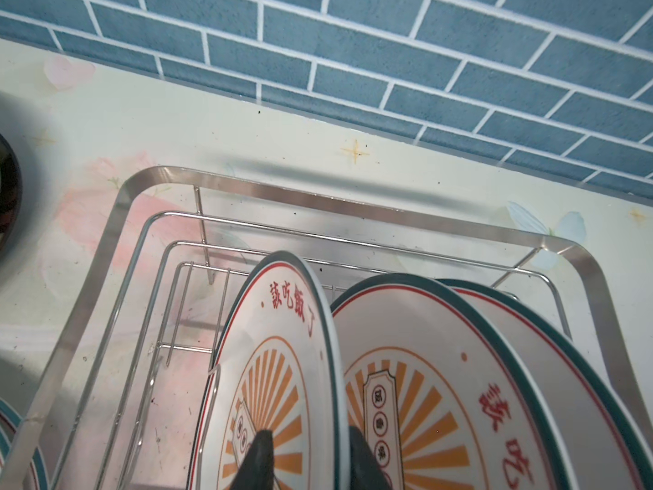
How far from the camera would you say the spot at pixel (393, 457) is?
14.7 centimeters
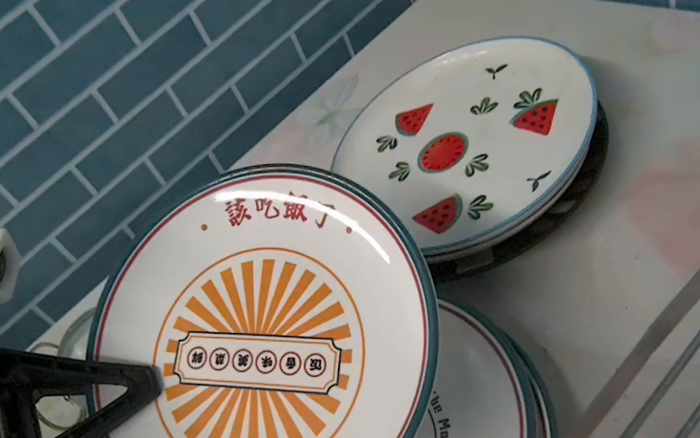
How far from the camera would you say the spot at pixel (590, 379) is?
32.5 centimeters
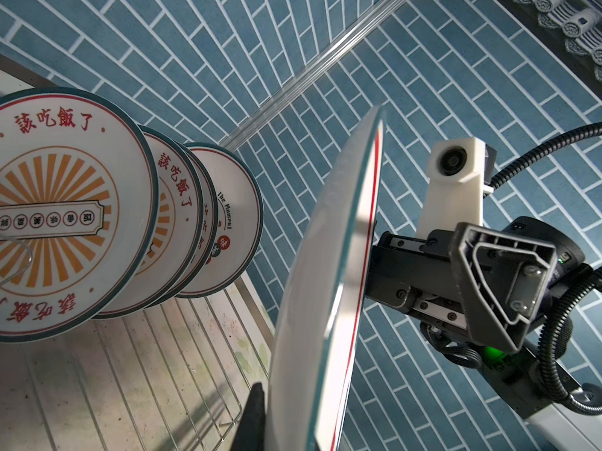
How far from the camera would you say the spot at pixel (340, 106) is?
75.6 centimeters
